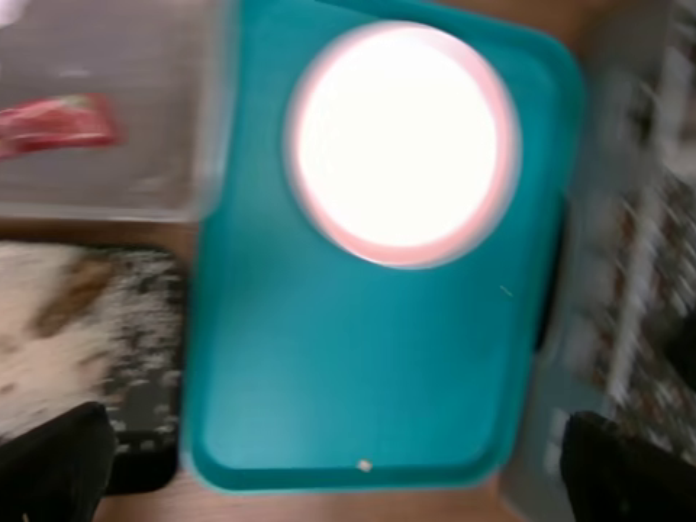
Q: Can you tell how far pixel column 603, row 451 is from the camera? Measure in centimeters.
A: ~8.2 centimeters
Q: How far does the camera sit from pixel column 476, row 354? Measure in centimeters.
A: ~44.2 centimeters
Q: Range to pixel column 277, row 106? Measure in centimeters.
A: ~35.8 centimeters
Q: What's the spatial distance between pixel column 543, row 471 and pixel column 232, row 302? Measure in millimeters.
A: ~315 millimeters
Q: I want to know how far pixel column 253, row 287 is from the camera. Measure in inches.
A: ~14.8 inches
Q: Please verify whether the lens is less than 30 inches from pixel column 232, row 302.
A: yes
